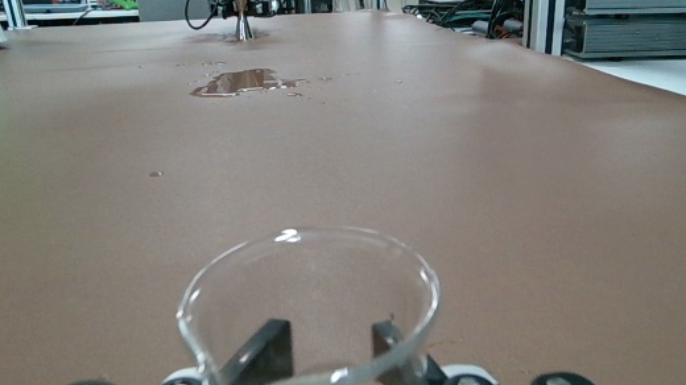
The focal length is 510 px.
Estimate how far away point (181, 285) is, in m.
0.209
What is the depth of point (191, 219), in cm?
26.8
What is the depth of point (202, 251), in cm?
23.6
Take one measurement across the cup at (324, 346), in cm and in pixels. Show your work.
Physical size ≈ 6.1 cm
Edges: (187, 346), (422, 346)
Size in the image = 422 − 187 = 235 px
